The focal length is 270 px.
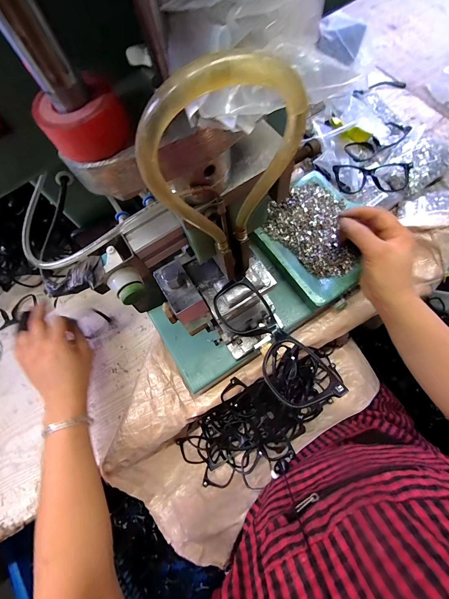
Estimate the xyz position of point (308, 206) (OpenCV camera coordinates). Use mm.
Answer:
(131, -144, 418)

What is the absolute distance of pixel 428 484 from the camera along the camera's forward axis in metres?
0.231

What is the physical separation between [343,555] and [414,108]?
84.1 centimetres

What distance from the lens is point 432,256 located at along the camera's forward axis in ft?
1.454

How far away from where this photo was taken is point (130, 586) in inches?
34.99

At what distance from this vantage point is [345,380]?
0.498 meters

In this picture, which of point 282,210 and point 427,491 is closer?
point 427,491

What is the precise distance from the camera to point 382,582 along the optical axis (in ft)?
0.581

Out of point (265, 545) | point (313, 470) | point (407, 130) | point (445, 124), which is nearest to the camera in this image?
point (265, 545)

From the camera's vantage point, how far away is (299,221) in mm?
414

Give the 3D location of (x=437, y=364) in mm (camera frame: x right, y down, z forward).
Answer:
(252, 77, 319)

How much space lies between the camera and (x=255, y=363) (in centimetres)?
42.1

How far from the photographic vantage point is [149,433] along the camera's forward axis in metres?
0.402

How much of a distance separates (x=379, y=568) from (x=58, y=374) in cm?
37.6

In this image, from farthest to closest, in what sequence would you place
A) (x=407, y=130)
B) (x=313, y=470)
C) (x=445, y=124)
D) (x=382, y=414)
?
1. (x=445, y=124)
2. (x=407, y=130)
3. (x=382, y=414)
4. (x=313, y=470)

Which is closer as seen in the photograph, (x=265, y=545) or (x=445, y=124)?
(x=265, y=545)

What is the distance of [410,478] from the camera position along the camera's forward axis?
241mm

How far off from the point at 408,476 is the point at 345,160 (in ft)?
1.559

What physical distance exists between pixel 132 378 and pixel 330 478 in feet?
1.029

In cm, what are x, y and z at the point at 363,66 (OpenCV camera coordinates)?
(29.1, -48.8, 56.4)

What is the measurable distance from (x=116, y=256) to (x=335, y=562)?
0.945ft

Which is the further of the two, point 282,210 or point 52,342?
point 282,210

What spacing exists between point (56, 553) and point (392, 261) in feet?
1.545
